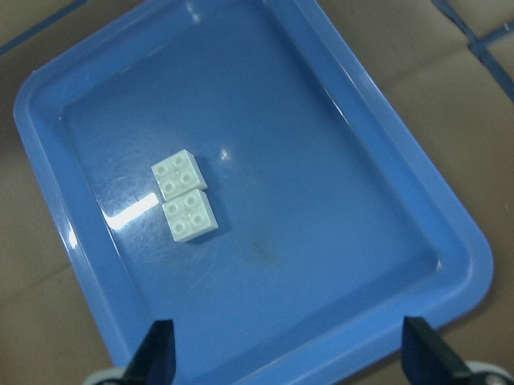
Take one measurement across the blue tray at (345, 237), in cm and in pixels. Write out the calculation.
True span ≈ 26.2 cm
Edges: (78, 279), (392, 110)
Span in the image = sqrt((392 - 78)^2 + (279 - 110)^2) = 357 px
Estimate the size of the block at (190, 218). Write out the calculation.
True span ≈ 3.4 cm
Edges: (180, 195), (198, 236)
Span in the image = sqrt((198 - 180)^2 + (236 - 195)^2) = 45 px
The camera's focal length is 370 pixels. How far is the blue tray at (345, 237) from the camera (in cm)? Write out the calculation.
Depth = focal length * true span / span in the image = 370 * 26.2 / 357 = 27.2 cm
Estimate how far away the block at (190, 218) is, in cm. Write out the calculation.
Depth = focal length * true span / span in the image = 370 * 3.4 / 45 = 28.0 cm
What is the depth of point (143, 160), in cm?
32.6
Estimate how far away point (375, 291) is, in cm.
27.2
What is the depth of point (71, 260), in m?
0.29
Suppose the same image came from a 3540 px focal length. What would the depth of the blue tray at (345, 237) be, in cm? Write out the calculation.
Depth = focal length * true span / span in the image = 3540 * 26.2 / 357 = 259.8 cm
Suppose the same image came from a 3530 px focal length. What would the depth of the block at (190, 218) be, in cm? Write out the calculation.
Depth = focal length * true span / span in the image = 3530 * 3.4 / 45 = 266.7 cm
